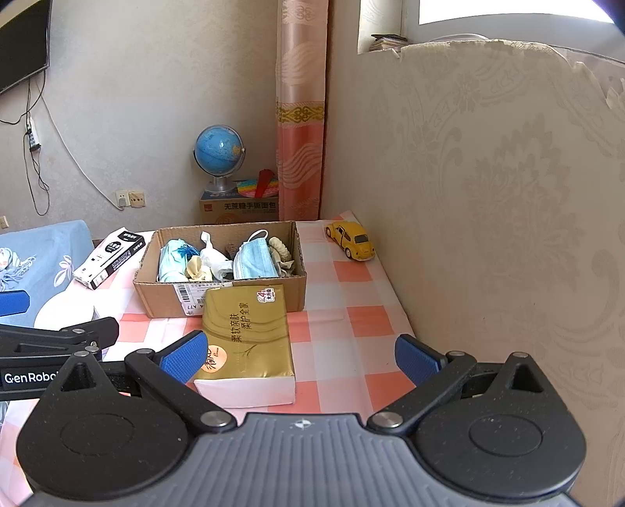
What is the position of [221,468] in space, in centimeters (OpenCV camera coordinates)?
(-1.5, 3.7, 4.2)

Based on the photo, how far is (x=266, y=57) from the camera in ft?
3.290

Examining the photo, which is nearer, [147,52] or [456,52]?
[456,52]

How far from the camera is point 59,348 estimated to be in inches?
3.70

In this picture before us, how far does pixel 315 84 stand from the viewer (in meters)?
0.769

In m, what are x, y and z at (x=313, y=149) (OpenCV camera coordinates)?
(0.030, -0.381, 0.898)

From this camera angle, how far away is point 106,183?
1209mm

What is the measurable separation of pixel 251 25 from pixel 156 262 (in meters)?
1.115

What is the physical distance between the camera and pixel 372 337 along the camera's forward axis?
0.362 m

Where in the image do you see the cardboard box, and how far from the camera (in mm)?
(219, 300), 325 mm

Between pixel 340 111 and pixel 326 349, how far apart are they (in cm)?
62.8

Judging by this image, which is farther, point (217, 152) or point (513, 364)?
point (217, 152)

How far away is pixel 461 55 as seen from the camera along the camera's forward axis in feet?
0.688

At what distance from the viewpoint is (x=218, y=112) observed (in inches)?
44.20

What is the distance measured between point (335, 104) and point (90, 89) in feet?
3.858

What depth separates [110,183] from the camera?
1.212m

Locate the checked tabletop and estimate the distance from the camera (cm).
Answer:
(351, 304), 41.2 cm

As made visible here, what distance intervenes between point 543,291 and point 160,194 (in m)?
1.499

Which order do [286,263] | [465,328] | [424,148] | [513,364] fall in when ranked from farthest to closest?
[286,263] → [424,148] → [465,328] → [513,364]
